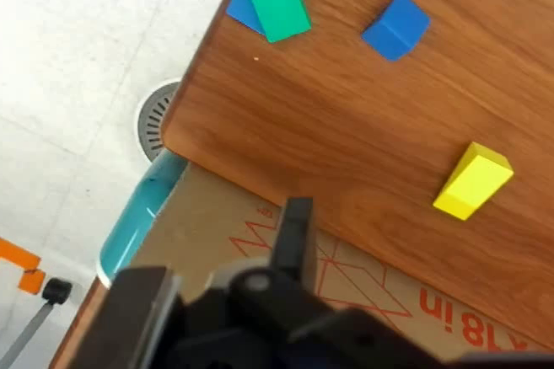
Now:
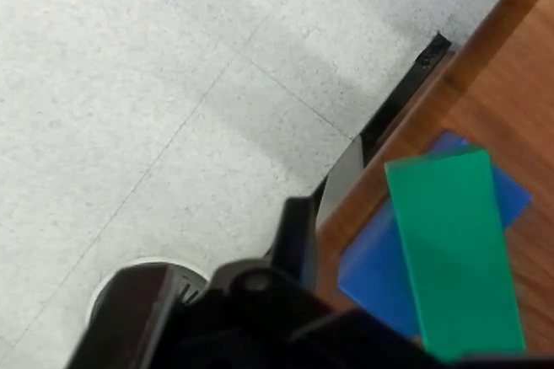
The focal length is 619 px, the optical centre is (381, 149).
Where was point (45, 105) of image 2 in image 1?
out of view
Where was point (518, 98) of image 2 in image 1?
out of view
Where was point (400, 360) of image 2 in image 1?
on the gripper
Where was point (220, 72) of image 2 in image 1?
out of view
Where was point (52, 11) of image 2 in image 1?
out of view
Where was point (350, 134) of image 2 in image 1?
out of view
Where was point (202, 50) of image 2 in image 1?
out of view
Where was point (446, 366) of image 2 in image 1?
on the gripper
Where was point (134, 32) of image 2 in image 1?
out of view
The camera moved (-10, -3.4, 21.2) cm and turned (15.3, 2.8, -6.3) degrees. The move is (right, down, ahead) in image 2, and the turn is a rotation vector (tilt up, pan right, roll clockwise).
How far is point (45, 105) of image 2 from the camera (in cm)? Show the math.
In image 1: out of view, so can't triangulate
Depth ≈ 96.2 cm
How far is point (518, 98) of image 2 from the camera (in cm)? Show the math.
In image 1: out of view, so can't triangulate
Depth ≈ 20.6 cm
